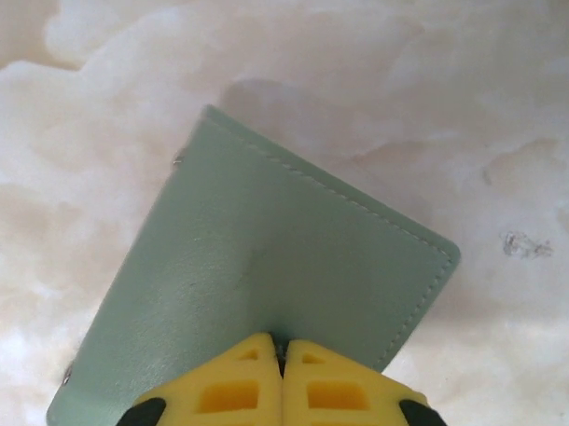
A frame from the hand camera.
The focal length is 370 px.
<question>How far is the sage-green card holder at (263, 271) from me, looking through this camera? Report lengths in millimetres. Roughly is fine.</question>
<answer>94</answer>
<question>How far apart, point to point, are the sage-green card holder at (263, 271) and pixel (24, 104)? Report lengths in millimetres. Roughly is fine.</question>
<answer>82</answer>
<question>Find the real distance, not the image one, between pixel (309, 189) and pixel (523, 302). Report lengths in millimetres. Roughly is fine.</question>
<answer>78</answer>
